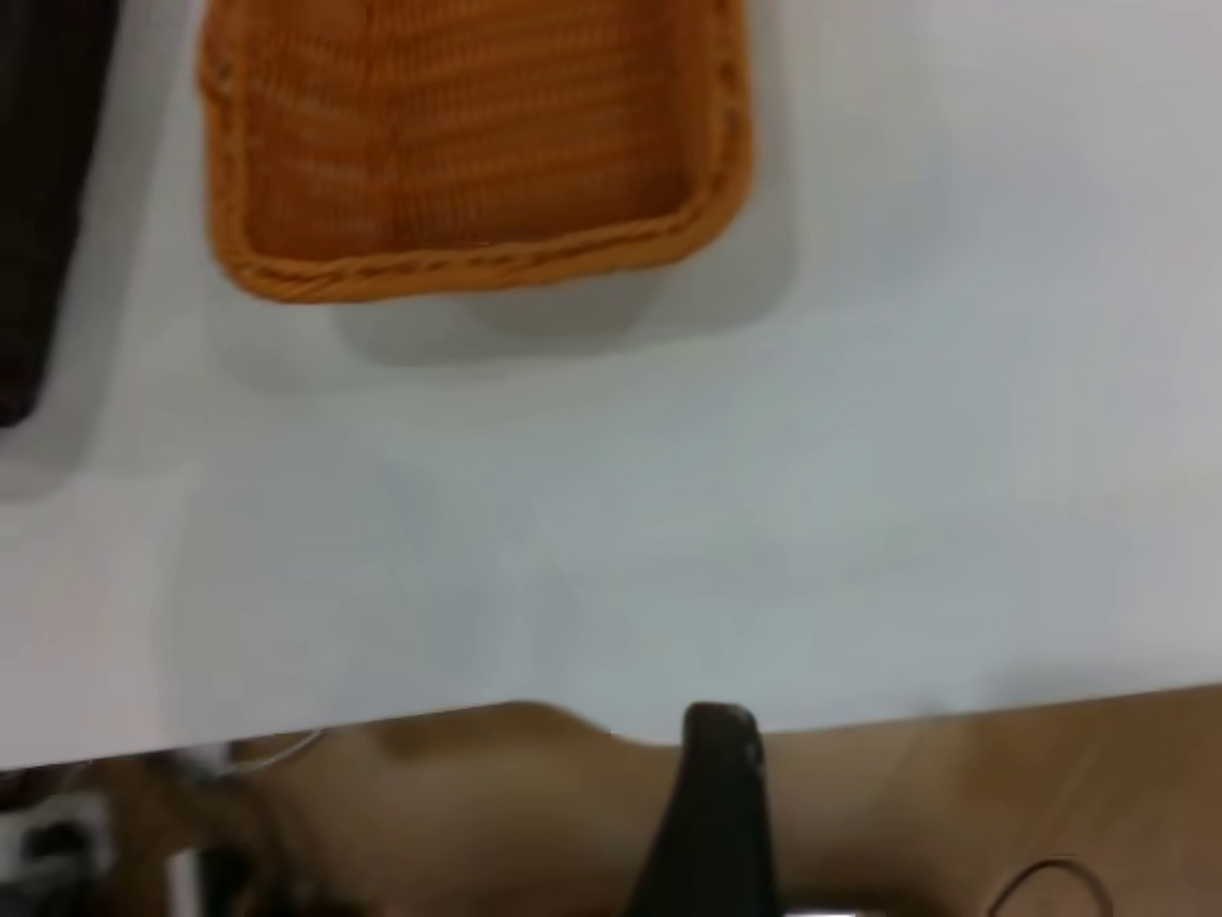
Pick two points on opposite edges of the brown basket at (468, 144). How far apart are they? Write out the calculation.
Actual size: about 20.9 cm
Edge pixels: (207, 151), (751, 151)
Size in the image = 751 - 207 = 544 px
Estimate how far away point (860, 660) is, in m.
0.43
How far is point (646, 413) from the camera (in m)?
0.46
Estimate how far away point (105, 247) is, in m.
0.54
